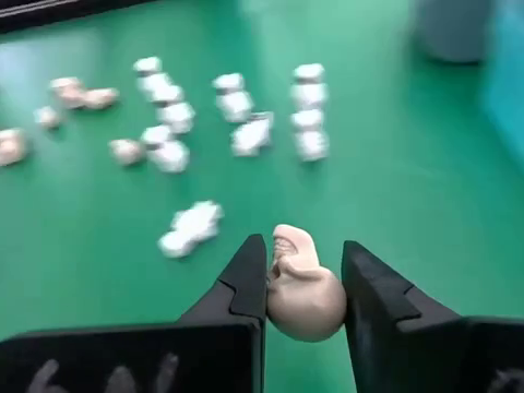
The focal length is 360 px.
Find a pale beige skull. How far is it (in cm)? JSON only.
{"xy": [304, 297], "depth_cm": 8.8}
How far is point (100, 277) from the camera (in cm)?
19.2
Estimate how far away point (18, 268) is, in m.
0.203
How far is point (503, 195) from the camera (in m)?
0.195
